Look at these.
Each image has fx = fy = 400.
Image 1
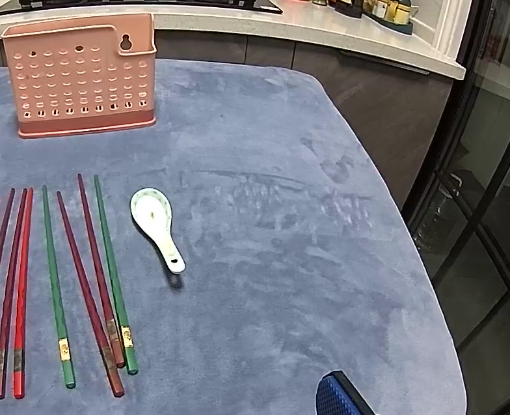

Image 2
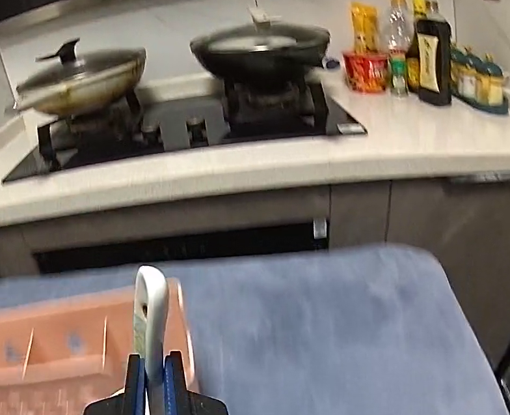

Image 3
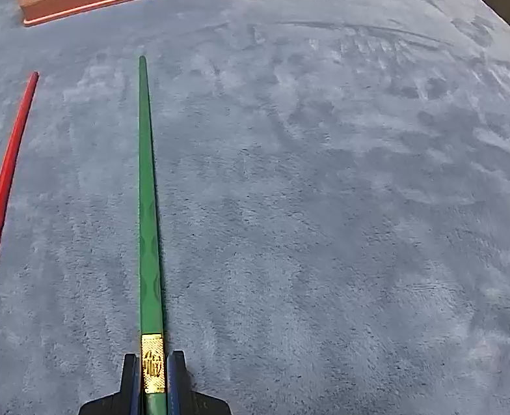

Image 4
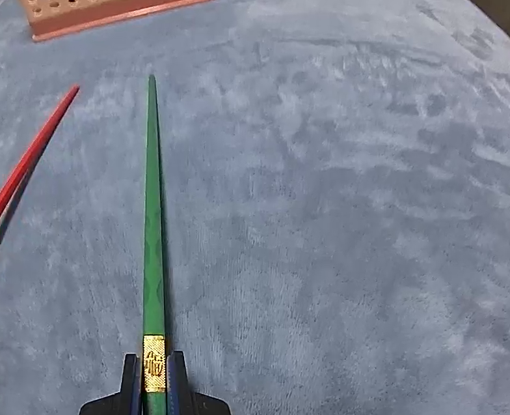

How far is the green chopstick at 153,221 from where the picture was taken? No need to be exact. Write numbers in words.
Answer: seventeen centimetres
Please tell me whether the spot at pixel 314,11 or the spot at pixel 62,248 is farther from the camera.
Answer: the spot at pixel 314,11
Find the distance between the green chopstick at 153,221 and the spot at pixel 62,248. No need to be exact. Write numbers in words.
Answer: five centimetres
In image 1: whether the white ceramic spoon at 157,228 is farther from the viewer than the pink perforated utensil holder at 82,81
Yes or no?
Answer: no
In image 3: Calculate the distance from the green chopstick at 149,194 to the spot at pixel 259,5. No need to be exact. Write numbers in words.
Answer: twenty-one centimetres
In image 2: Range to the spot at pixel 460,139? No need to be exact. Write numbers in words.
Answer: seventy-five centimetres
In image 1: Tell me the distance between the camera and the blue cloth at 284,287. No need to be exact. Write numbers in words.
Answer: thirty-five centimetres
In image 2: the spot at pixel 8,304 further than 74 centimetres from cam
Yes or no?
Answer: no
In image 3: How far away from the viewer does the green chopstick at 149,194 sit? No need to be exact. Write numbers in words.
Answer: seventeen centimetres
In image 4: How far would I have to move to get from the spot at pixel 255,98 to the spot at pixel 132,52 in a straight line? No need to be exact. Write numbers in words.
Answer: twelve centimetres
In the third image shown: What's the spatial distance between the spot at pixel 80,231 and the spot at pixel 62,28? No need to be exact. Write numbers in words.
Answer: twenty-four centimetres
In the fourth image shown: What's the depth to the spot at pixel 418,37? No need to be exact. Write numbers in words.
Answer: thirty centimetres
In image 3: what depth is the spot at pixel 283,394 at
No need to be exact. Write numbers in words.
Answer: twelve centimetres
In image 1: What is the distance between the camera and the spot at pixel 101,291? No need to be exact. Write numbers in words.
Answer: thirty-one centimetres
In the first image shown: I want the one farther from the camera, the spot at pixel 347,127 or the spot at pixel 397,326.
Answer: the spot at pixel 347,127
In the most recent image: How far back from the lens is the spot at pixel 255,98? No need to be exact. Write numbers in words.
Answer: twenty-four centimetres
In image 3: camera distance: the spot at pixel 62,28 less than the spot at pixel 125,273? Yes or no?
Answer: no
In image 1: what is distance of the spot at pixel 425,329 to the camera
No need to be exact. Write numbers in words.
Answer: thirty-five centimetres
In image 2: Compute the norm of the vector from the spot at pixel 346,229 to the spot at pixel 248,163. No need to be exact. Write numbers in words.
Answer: twenty-three centimetres
